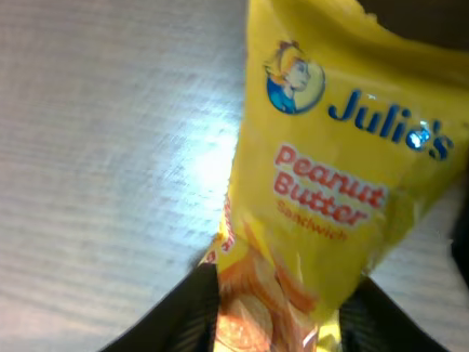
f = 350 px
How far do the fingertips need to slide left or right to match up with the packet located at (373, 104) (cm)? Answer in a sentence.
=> To be in line with the packet located at (373, 104), the fingertips should slide 2.0 cm right.
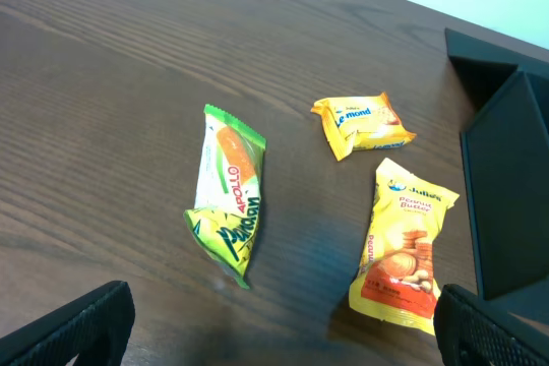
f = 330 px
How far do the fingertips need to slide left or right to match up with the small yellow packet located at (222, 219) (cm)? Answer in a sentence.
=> To be in line with the small yellow packet located at (222, 219), the fingertips should slide 3.5 cm left.
